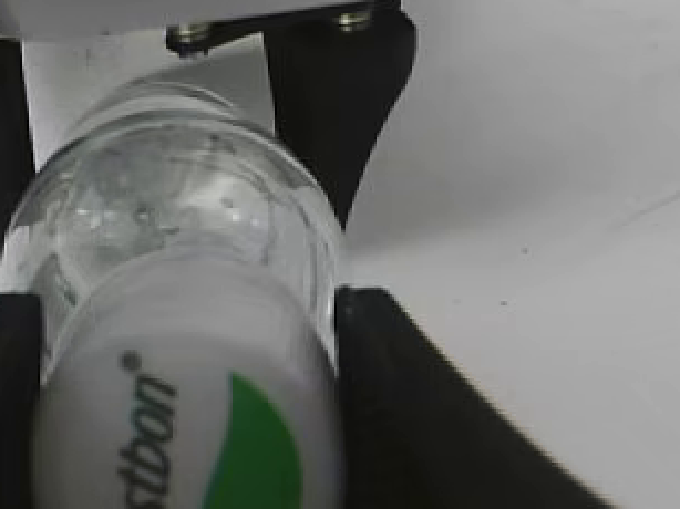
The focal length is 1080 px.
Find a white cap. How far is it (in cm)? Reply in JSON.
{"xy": [189, 461], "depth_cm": 9.8}
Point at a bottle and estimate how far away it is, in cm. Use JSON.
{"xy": [229, 428], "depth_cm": 9.8}
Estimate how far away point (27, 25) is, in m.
0.130
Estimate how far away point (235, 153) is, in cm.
16.1
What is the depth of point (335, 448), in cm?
10.2
